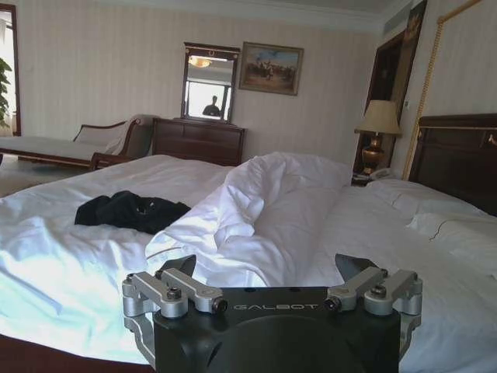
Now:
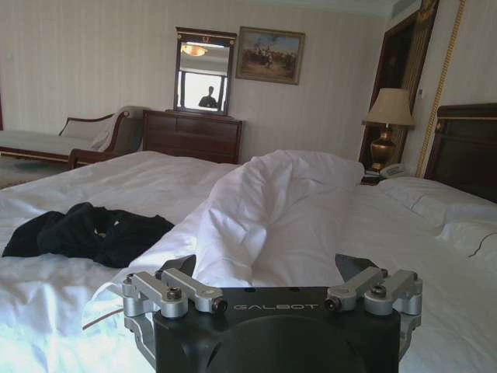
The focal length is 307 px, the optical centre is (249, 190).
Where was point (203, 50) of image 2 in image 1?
[208, 62]
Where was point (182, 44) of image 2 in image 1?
[189, 57]
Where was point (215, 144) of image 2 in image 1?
[219, 150]
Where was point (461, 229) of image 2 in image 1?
[426, 218]
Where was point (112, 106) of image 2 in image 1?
[124, 115]
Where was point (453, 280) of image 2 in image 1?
[411, 253]
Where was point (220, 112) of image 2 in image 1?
[223, 120]
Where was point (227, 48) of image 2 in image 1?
[231, 61]
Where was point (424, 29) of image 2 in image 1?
[410, 47]
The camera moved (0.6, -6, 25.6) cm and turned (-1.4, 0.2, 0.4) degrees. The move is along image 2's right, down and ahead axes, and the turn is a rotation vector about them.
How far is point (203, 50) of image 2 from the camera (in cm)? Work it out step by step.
In image 1: (208, 62)
Lens distortion: small
With the camera's turn undone = (208, 62) rotated by (1.4, -0.2, -0.4) degrees = (206, 53)
Shift in x = 206 - 203 = 3 px, too small to triangulate
Depth by eye ~ 368.3 cm
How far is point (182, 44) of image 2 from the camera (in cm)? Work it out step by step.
In image 1: (189, 57)
Lens distortion: small
With the camera's turn undone = (189, 57) rotated by (1.4, -0.2, -0.4) degrees = (186, 48)
Shift in x = 186 - 182 = 4 px, too small to triangulate
Depth by eye ~ 367.3 cm
